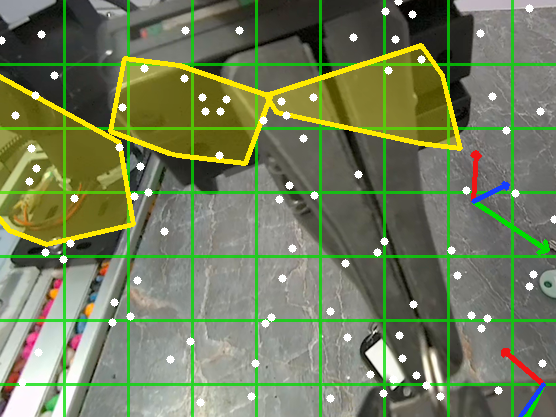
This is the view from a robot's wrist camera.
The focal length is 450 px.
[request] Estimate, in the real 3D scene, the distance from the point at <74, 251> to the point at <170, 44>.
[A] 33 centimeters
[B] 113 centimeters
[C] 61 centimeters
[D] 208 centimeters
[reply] A
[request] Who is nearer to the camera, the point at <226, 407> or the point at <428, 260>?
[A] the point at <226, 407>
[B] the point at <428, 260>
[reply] B
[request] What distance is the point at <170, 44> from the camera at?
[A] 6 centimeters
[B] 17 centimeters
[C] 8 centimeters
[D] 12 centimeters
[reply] D
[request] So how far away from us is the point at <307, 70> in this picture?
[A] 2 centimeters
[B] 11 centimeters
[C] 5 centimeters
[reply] B
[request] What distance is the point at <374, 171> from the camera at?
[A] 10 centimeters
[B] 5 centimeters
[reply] A
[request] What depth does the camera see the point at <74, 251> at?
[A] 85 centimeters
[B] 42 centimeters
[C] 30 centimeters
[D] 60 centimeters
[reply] B
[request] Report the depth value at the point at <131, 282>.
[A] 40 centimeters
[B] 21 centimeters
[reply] A
